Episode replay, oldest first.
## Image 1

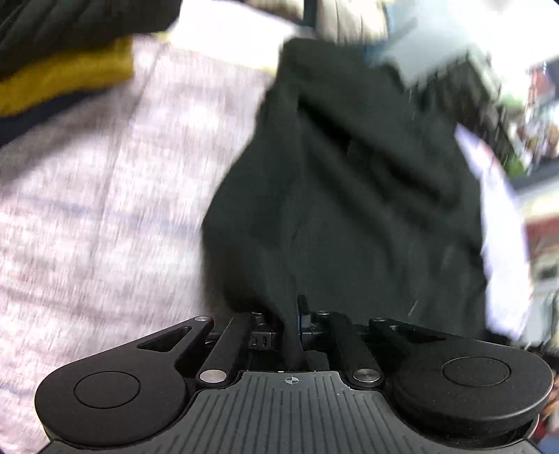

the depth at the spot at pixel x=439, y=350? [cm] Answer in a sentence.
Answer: The range from the camera to the spot at pixel x=439, y=350 is 6.4 centimeters.
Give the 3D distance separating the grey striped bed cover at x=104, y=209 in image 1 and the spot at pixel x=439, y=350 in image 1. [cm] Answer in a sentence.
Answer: distance from the grey striped bed cover at x=104, y=209 in image 1 to the spot at pixel x=439, y=350 in image 1 is roughly 23.5 centimeters
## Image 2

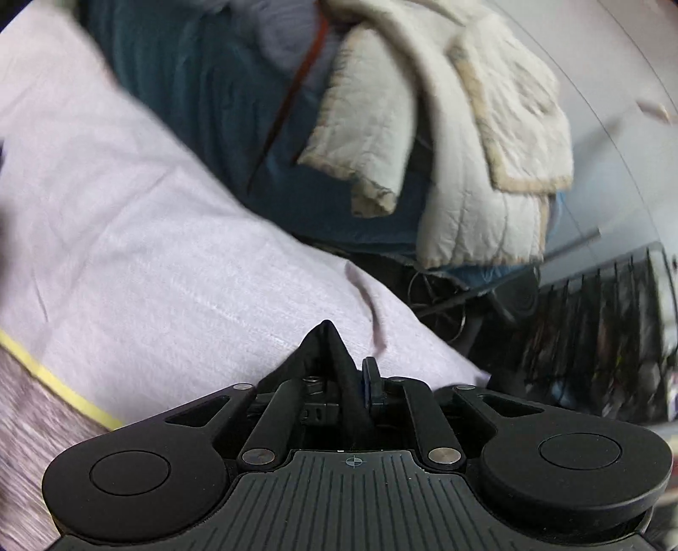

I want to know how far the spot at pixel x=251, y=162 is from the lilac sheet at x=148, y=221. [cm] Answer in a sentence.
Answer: distance from the spot at pixel x=251, y=162 to the lilac sheet at x=148, y=221 is roughly 46.3 centimeters
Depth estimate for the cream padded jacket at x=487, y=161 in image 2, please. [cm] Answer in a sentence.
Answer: Looking through the camera, the cream padded jacket at x=487, y=161 in image 2 is about 38.1 centimeters away.
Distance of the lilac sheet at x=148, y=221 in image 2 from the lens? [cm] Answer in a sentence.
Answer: The distance between the lens and the lilac sheet at x=148, y=221 in image 2 is 21.8 centimeters.
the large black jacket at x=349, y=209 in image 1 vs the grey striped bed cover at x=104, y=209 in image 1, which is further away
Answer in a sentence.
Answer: Between the large black jacket at x=349, y=209 in image 1 and the grey striped bed cover at x=104, y=209 in image 1, the object deeper in the scene is the large black jacket.
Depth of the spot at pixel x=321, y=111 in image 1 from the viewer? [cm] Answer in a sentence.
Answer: Looking through the camera, the spot at pixel x=321, y=111 in image 1 is about 28.7 centimeters away.
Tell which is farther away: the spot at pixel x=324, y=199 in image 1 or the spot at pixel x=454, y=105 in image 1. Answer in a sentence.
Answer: Measured from the camera, the farther of the spot at pixel x=324, y=199 in image 1 and the spot at pixel x=454, y=105 in image 1 is the spot at pixel x=454, y=105 in image 1.
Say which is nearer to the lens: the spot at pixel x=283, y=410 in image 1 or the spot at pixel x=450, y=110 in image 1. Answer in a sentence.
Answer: Comparing the spot at pixel x=283, y=410 in image 1 and the spot at pixel x=450, y=110 in image 1, the smaller distance from the camera belongs to the spot at pixel x=283, y=410 in image 1.
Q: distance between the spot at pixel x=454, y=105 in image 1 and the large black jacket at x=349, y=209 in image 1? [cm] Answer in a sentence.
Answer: The large black jacket at x=349, y=209 in image 1 lies at a distance from the spot at pixel x=454, y=105 in image 1 of about 97.9 centimeters.
